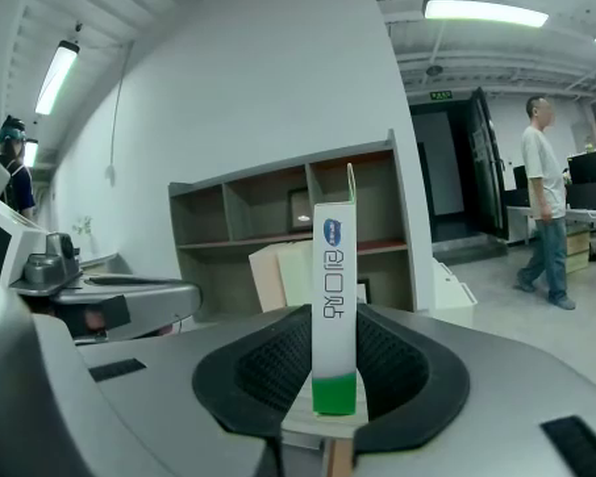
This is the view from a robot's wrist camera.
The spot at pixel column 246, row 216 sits 0.757 m from the camera.
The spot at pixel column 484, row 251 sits 2.184 m from the camera.
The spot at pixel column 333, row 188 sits 0.644 m from the camera.
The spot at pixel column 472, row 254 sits 2.266 m from the camera.
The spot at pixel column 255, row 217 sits 0.772 m from the camera.
